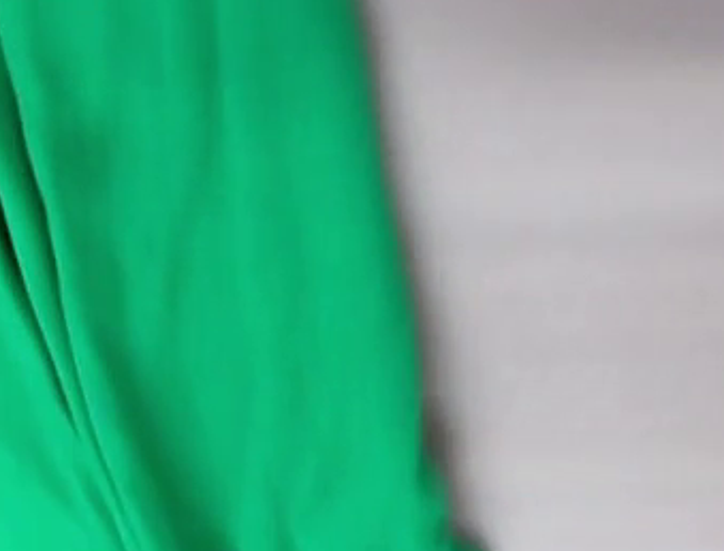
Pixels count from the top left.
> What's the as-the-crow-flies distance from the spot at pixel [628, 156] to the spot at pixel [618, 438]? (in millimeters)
Roughly 63 mm in a straight line.
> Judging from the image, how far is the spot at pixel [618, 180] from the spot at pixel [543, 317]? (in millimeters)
The distance is about 33 mm.
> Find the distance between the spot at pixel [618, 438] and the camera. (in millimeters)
Somewhere near 193 mm.
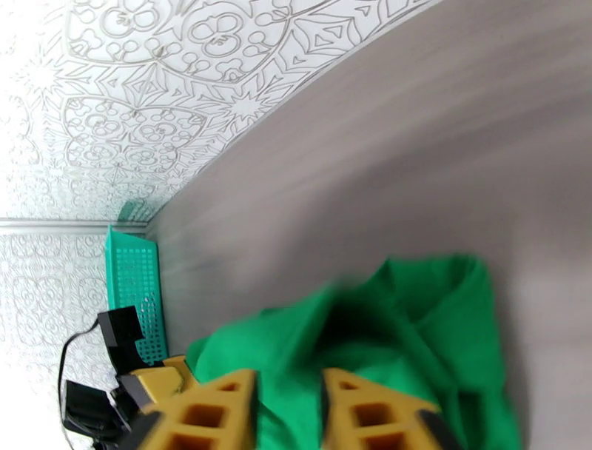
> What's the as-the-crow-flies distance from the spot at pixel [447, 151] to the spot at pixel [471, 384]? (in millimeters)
Roughly 113 mm in a straight line.
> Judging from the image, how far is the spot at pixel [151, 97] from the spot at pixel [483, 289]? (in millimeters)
The distance is about 289 mm.
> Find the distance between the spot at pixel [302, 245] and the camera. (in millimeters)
Somewhere near 224 mm.
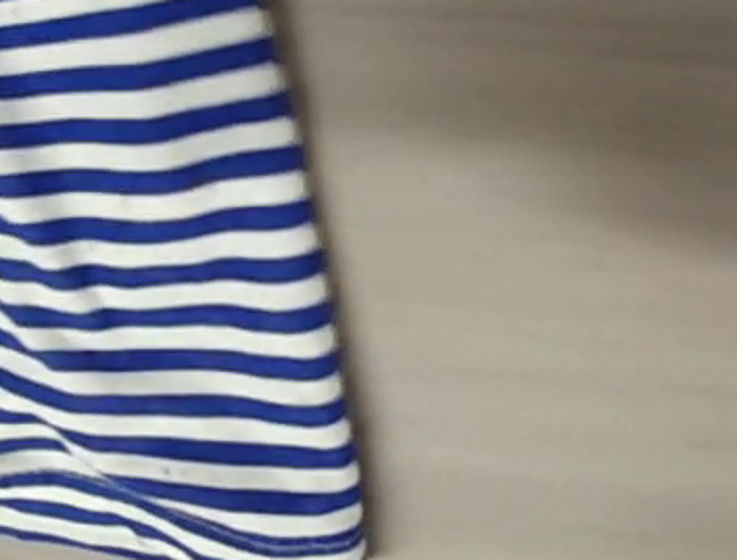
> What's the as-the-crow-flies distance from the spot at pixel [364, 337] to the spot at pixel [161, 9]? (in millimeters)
Roughly 67 mm in a straight line.
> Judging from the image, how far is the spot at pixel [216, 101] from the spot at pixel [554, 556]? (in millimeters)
The distance is about 108 mm.
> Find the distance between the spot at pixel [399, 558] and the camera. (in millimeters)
Somewhere near 176 mm.
